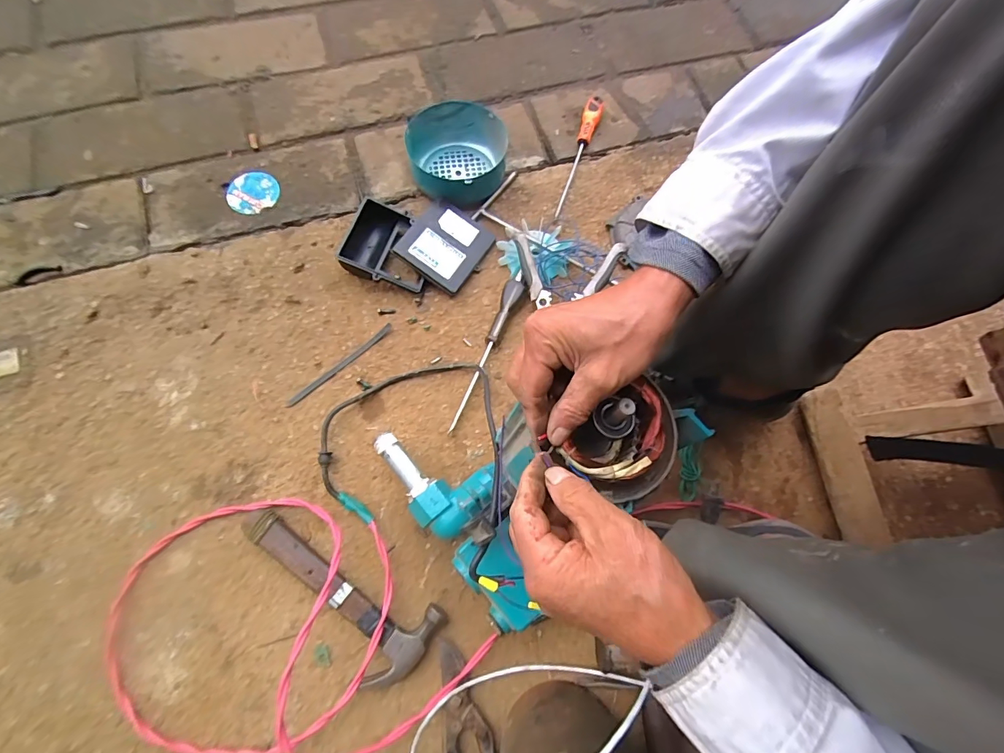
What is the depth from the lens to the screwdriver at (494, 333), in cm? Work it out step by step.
Edge pixels: (523, 279), (448, 432)
Physical size across the line of sight ~ 22.7 cm
Size in the image = sqrt((523 - 448)**2 + (432 - 279)**2) = 170 px
Focal length ~ 430 px
Depth = focal length * physical size / size in the image = 430 * 22.7 / 170 = 57.4 cm
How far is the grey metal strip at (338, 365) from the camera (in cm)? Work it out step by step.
Edge pixels: (287, 407), (391, 326)
Physical size across the line of sight ~ 17.1 cm
Size in the image = sqrt((391 - 287)**2 + (407 - 326)**2) = 132 px
Depth = focal length * physical size / size in the image = 430 * 17.1 / 132 = 55.7 cm
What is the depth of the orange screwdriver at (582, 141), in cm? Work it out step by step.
Edge pixels: (598, 96), (555, 223)
Physical size across the line of sight ~ 21.0 cm
Size in the image = sqrt((598 - 555)**2 + (223 - 96)**2) = 134 px
Depth = focal length * physical size / size in the image = 430 * 21.0 / 134 = 67.4 cm
